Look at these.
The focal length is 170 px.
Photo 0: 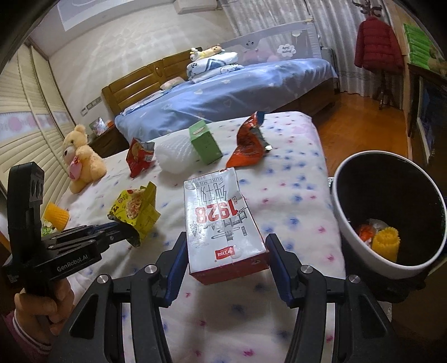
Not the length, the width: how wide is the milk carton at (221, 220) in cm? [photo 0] 4.4
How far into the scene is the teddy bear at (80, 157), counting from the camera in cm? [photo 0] 38.5
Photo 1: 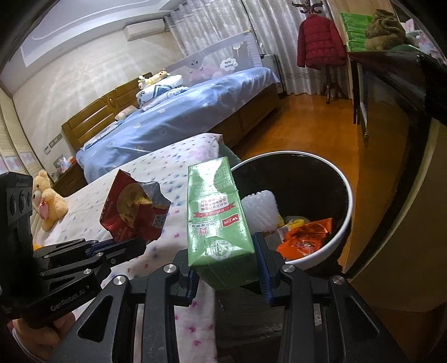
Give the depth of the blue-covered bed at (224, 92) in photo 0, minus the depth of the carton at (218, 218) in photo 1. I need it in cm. 56.1
